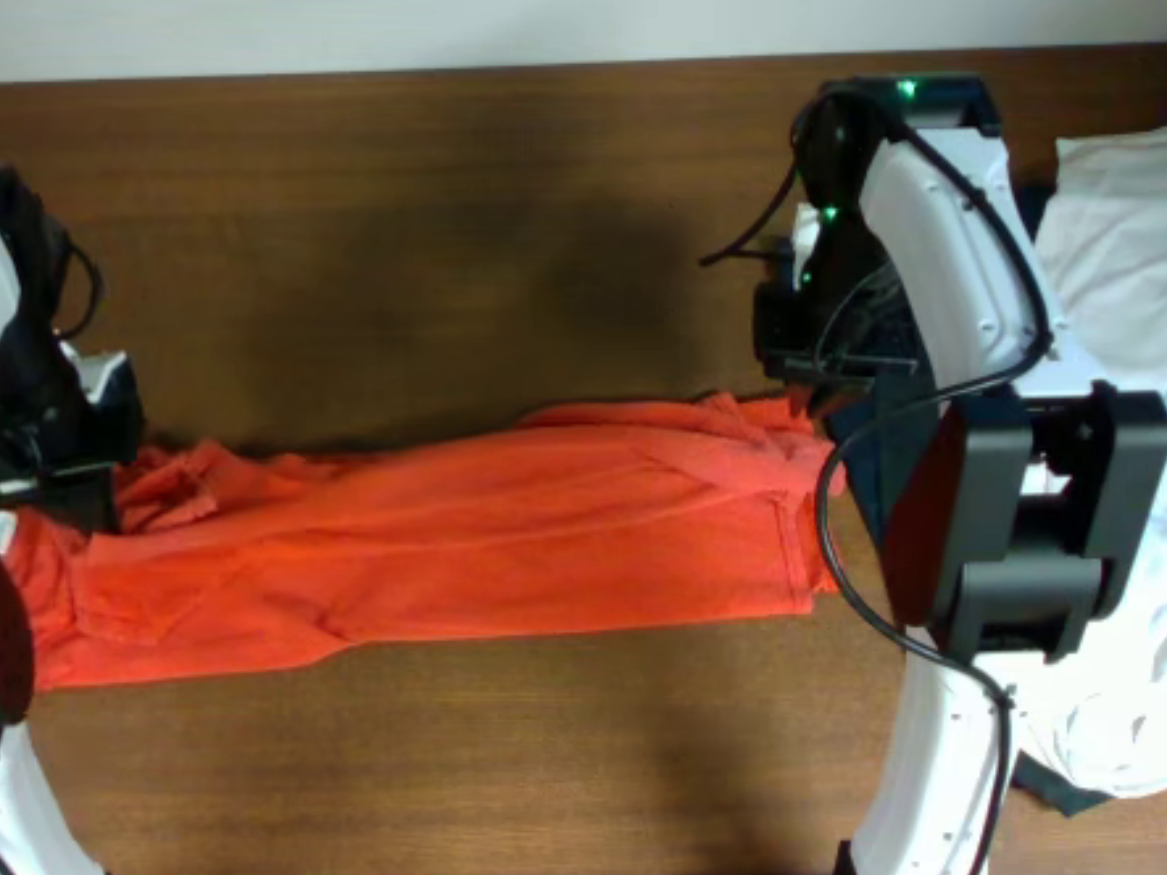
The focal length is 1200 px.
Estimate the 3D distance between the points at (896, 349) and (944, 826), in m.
0.304
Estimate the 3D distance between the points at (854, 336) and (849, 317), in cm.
1.8
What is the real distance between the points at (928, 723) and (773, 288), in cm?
32.4
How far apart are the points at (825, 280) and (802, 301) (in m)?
0.036
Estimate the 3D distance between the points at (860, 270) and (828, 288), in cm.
2.8
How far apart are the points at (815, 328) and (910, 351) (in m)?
0.065
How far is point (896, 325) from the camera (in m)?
0.800
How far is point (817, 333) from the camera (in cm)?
78.3
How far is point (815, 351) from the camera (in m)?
0.786
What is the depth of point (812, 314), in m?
0.779
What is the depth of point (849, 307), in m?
0.755
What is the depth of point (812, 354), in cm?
78.5
